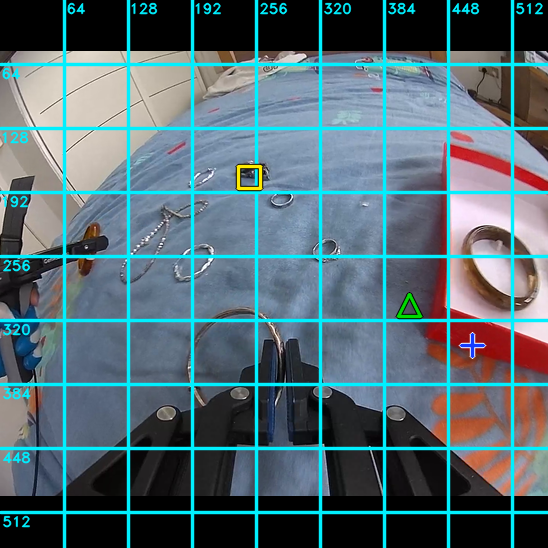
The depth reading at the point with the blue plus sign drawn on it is 3.5 inches.
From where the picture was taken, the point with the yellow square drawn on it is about 10.1 inches away.
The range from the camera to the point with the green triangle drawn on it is 4.8 inches.
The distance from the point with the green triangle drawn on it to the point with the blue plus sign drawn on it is 1.9 inches.
